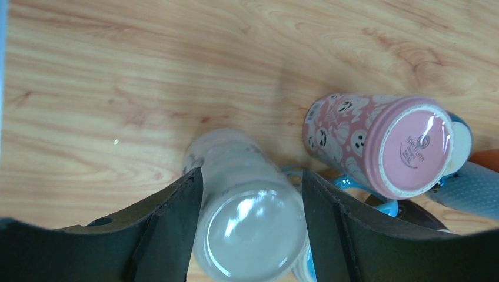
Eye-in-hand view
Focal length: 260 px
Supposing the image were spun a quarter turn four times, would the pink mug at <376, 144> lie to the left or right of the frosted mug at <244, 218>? right
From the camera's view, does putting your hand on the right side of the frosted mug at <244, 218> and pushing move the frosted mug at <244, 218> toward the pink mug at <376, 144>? no
